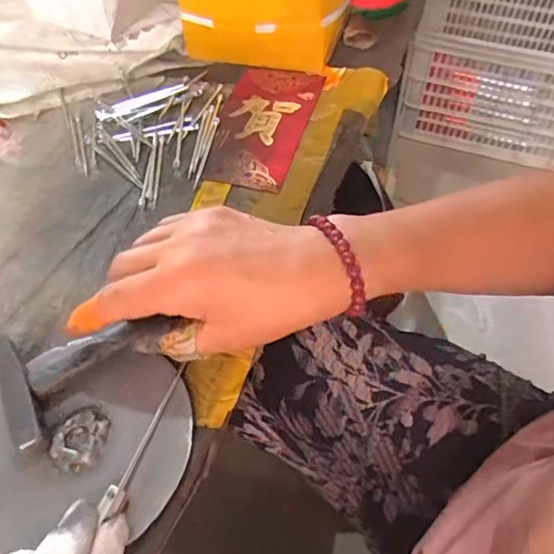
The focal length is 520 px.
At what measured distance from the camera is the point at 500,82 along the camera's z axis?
113.4cm

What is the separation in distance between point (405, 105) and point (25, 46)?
887mm

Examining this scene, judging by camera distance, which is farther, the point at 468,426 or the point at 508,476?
the point at 468,426

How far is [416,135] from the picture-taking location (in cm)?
128.0

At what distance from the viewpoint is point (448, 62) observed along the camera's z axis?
111.8 cm

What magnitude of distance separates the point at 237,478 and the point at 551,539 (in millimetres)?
609

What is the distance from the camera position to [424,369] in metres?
0.473

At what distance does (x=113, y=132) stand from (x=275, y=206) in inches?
7.19

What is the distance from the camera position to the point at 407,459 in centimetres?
45.0

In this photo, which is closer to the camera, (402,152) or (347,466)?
(347,466)

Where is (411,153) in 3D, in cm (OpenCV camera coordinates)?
(32.9, -30.7, 126.0)

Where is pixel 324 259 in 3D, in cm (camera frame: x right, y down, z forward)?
(2.7, -1.1, 29.4)

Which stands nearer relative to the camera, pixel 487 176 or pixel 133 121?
pixel 133 121

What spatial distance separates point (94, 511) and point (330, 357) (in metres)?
0.233

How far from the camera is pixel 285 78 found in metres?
0.515

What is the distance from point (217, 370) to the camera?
0.339m

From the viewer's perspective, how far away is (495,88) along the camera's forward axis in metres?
1.149

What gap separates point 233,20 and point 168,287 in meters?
0.325

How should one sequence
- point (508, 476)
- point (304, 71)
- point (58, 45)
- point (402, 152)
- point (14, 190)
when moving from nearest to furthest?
point (508, 476) < point (14, 190) < point (304, 71) < point (58, 45) < point (402, 152)

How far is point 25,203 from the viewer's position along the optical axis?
0.441 meters

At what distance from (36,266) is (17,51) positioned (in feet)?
1.031

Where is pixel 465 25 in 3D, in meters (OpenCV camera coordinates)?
(0.509, -0.681, 1.366)

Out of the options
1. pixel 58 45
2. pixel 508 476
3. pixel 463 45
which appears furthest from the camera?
pixel 463 45
